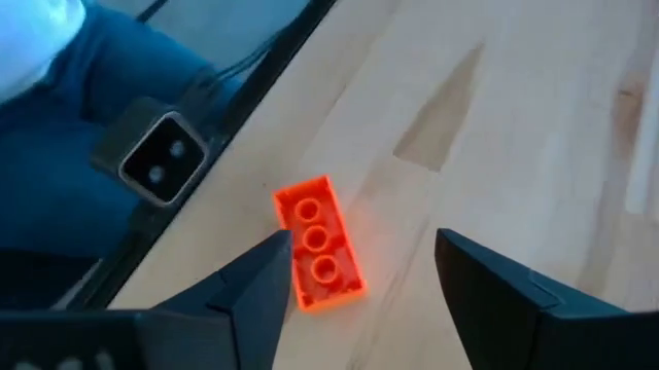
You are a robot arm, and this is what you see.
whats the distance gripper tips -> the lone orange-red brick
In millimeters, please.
About 61 mm.

